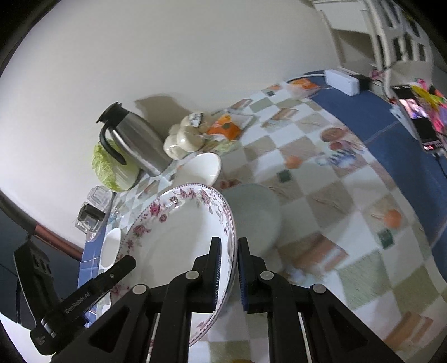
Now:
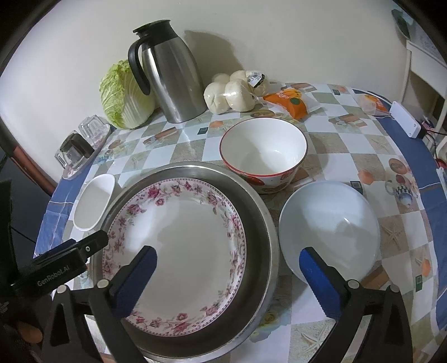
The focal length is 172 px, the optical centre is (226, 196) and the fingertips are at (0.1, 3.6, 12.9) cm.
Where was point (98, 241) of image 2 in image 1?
[121, 268]
